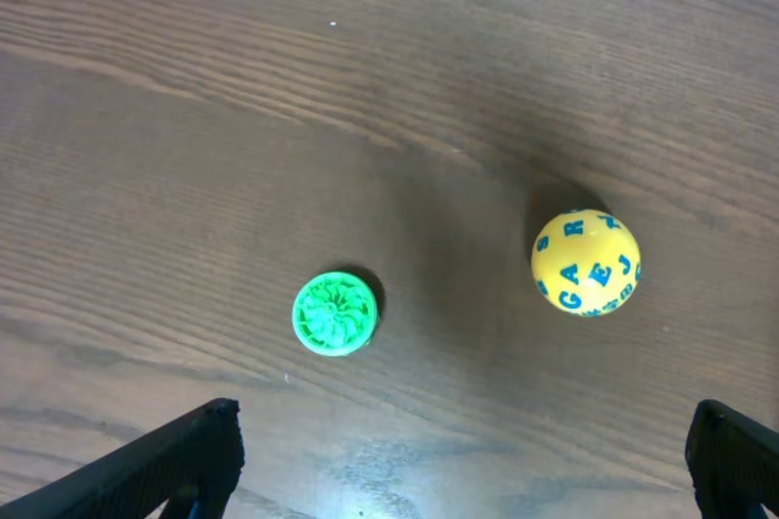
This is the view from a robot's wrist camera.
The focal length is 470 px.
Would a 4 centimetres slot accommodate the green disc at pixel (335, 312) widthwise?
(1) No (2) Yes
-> 1
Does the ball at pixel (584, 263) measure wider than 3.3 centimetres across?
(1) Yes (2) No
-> 1
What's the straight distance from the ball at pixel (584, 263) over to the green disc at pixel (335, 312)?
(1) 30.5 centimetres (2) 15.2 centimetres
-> 2
